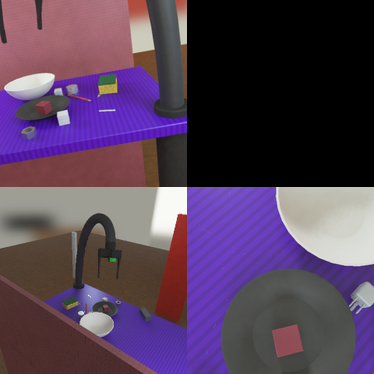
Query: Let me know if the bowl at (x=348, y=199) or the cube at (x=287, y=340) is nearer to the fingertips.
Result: The hand is nearer to either the bowl at (x=348, y=199) or the cube at (x=287, y=340), and that one is the cube.
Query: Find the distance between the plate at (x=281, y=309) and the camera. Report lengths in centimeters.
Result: From the viewpoint of this photo, the plate at (x=281, y=309) is 33.8 centimeters away.
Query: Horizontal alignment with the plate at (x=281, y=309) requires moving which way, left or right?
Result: To reach the plate at (x=281, y=309), the hand has to go left.
